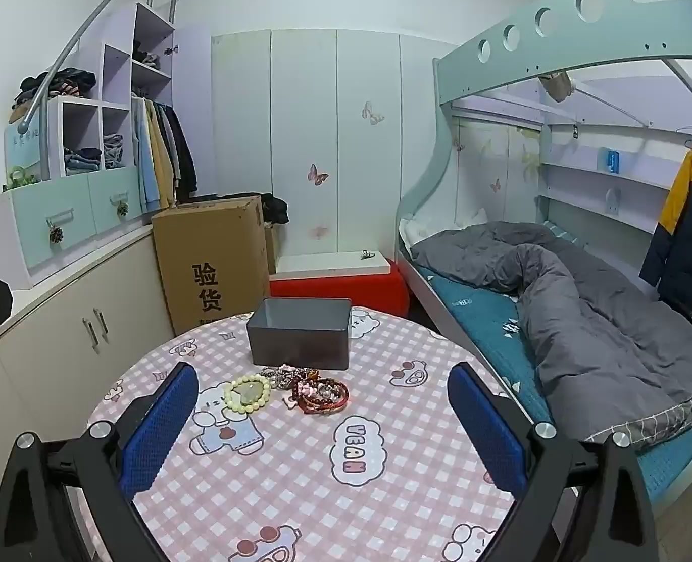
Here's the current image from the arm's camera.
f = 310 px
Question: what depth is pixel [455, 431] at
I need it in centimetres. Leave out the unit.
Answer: 31.9

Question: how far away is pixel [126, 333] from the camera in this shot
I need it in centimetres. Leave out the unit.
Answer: 92.8

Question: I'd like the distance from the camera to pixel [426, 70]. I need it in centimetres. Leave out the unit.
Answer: 161.7

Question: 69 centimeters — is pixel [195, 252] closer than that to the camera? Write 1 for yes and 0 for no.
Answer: 0

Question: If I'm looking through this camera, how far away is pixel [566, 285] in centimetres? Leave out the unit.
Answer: 88.2

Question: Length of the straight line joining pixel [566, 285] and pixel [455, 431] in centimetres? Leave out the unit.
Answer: 86.4

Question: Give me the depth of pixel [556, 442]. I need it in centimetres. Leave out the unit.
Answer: 5.9

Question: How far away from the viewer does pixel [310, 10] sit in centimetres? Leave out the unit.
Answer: 139.8

